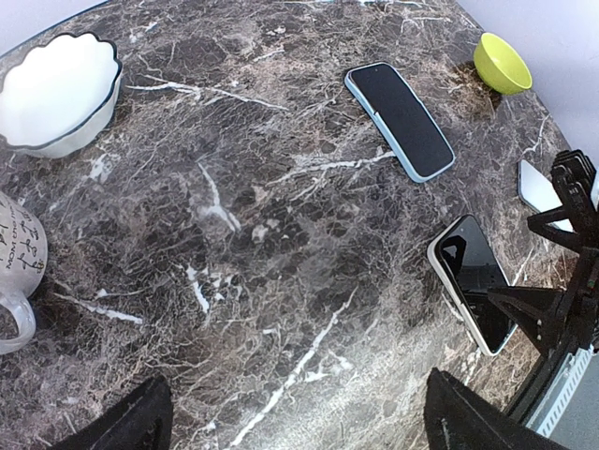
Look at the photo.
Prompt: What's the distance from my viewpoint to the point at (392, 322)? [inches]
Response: 11.0 inches

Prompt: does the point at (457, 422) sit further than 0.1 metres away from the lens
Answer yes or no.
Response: no

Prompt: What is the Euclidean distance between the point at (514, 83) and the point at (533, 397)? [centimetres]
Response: 43.9 centimetres

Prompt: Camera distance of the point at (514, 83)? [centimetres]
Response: 36.7 centimetres

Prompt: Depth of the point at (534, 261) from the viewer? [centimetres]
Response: 34.6 centimetres

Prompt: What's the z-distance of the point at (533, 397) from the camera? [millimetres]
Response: 293 millimetres

